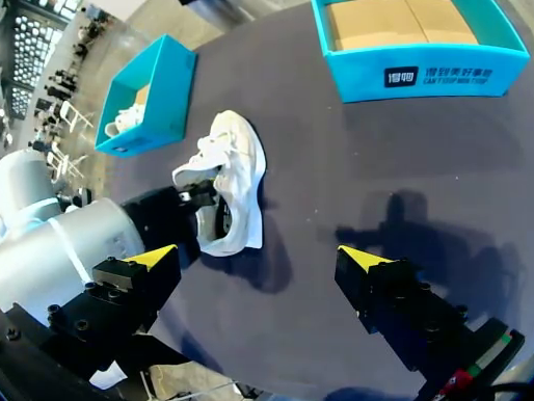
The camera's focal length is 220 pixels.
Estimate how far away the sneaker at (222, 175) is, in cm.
40.1
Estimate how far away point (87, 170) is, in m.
3.076
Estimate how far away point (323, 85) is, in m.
0.395
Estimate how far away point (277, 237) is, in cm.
39.0
